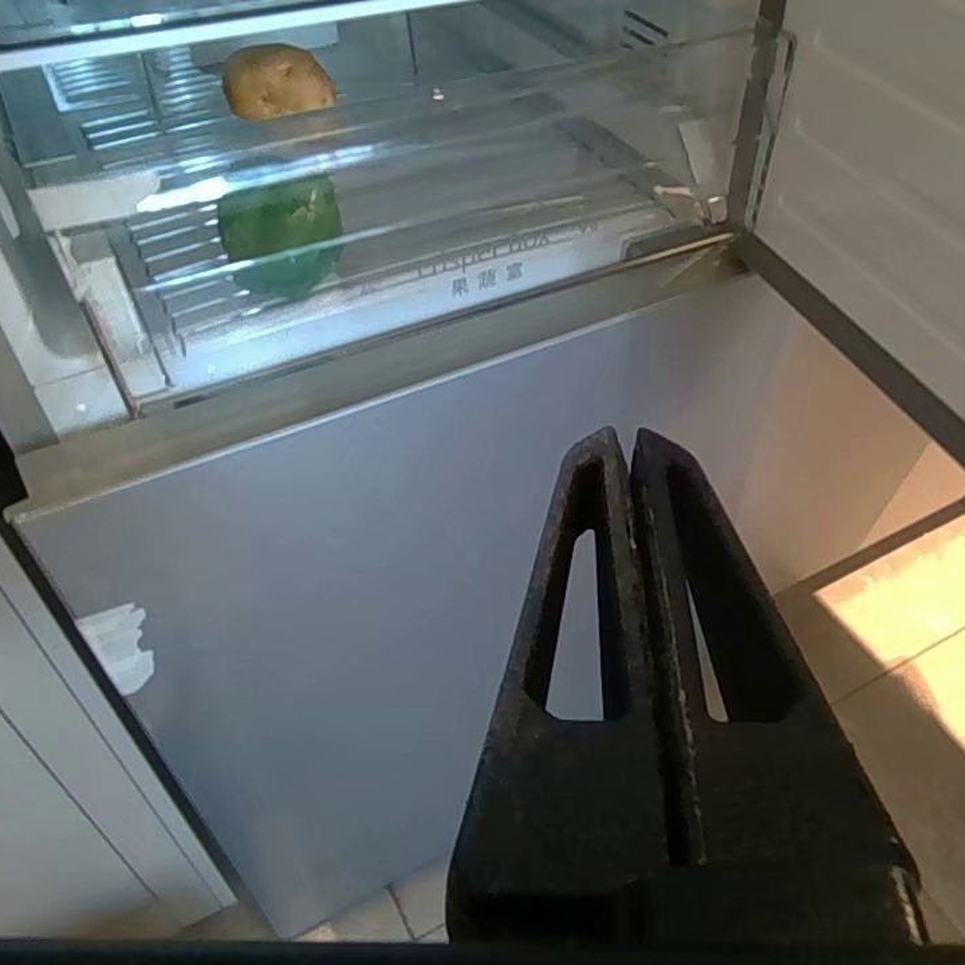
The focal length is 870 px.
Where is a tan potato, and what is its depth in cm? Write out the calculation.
Location: (279, 81)
Opposite edges: (223, 89), (326, 71)
Size in pixels = sqrt((326 - 223)^2 + (89 - 71)^2) = 105 px
Actual size: about 6.4 cm
Distance = focal length * actual size / size in pixels = 870 * 6.4 / 105 = 53.0 cm
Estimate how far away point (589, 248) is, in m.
0.674
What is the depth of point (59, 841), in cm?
80.2
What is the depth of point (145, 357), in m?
0.560
